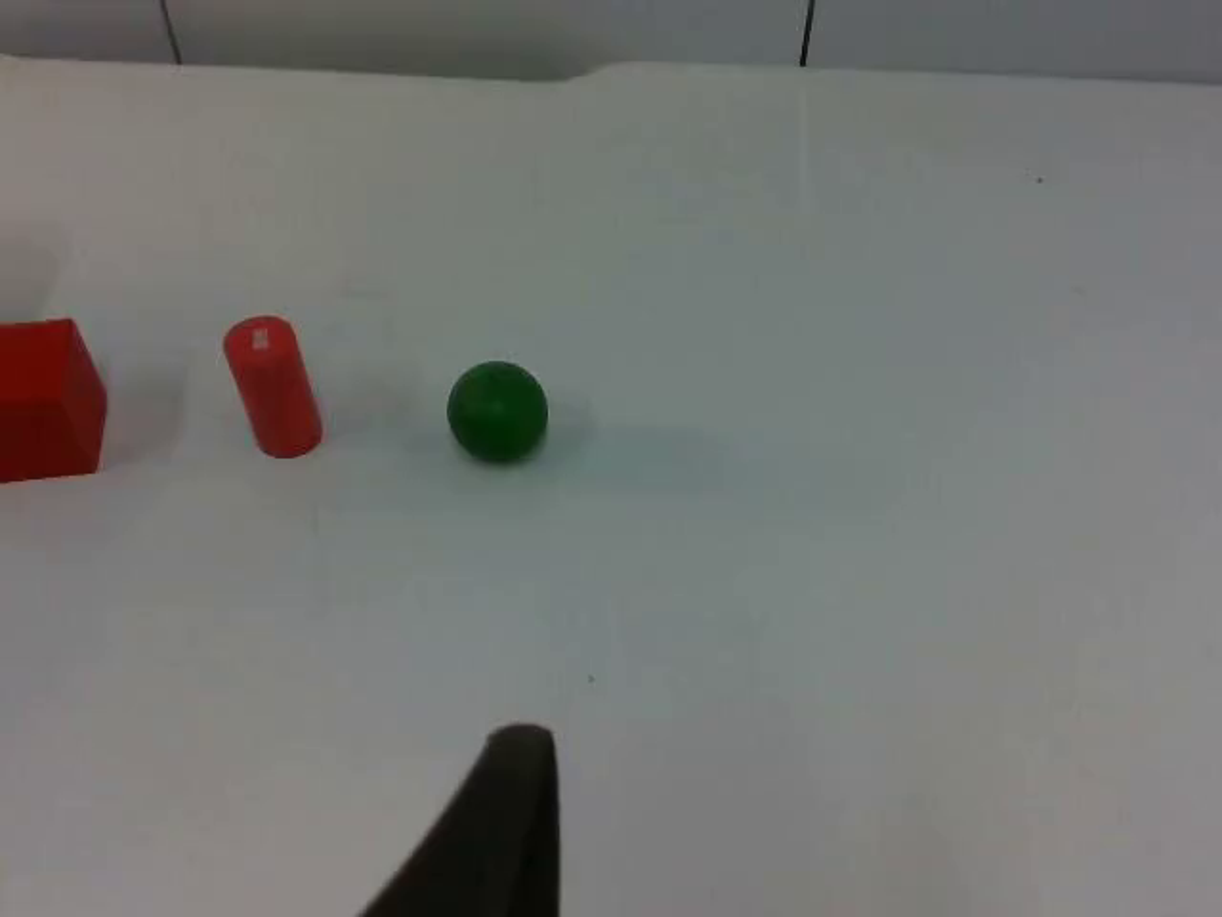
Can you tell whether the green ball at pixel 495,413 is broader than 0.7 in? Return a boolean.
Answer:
true
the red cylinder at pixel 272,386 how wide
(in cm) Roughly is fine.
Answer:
Around 3 cm, I'd say.
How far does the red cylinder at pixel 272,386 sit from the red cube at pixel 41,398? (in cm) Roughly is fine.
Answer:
It's about 9 cm.
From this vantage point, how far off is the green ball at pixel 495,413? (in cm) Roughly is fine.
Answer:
Maybe 49 cm.
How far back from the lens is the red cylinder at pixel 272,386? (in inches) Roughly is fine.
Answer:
19 in.
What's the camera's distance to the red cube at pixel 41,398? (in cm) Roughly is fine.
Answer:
Around 47 cm.
